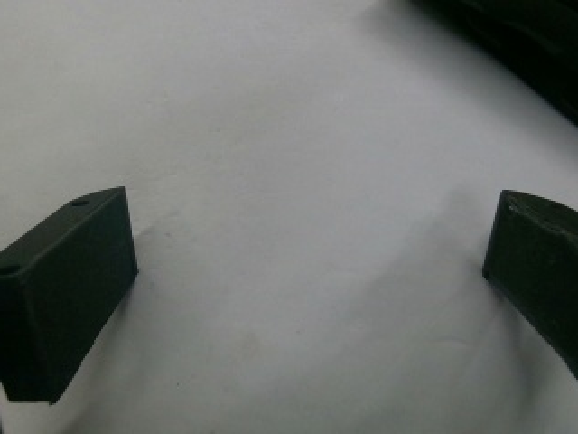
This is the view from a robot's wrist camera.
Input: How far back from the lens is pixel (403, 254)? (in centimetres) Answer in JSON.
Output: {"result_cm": 10.3}
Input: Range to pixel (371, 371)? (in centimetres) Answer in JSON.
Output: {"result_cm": 9.0}
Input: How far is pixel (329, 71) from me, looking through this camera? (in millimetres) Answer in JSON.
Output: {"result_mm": 128}
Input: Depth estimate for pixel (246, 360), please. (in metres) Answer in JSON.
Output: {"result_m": 0.090}
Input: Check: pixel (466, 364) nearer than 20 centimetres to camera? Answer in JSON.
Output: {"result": true}
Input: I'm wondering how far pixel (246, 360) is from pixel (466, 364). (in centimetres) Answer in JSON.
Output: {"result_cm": 5.1}
